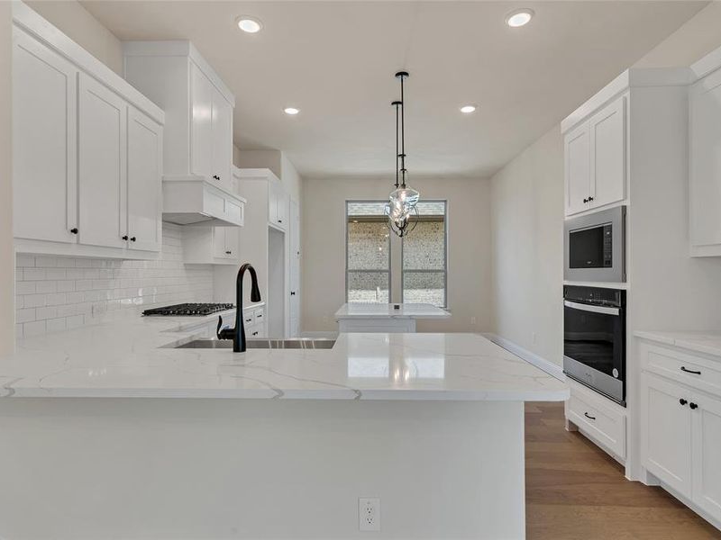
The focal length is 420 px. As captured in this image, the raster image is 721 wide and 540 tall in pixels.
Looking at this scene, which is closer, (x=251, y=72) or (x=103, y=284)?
(x=103, y=284)

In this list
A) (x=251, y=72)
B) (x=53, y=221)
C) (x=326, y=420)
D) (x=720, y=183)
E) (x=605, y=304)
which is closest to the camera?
(x=326, y=420)

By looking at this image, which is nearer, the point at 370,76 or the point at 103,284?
the point at 103,284

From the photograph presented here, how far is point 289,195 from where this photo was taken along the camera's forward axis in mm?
5902

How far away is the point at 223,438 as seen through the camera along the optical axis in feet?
4.75

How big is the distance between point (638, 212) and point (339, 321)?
2275 millimetres

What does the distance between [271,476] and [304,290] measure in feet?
19.3

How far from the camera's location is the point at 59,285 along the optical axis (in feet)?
7.52

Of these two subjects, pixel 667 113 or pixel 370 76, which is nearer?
pixel 667 113

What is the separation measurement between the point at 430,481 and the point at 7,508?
1450 millimetres

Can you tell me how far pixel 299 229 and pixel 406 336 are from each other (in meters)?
5.16

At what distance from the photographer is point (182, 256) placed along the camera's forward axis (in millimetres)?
3818

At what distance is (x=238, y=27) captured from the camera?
9.14ft

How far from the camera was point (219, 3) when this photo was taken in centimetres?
254

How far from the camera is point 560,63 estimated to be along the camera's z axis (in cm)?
322

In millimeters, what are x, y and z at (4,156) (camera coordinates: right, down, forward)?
(-1361, -436, 1605)

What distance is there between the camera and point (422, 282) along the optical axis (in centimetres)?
737

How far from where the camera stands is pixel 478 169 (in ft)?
21.9

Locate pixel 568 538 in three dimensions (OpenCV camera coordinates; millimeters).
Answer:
(982, 1272, 1973)

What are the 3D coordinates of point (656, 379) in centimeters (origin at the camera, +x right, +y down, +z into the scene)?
(164, 60, 230)

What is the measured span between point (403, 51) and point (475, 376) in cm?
263

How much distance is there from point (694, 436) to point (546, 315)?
3085mm

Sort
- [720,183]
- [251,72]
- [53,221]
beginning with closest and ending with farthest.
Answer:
[53,221] < [720,183] < [251,72]
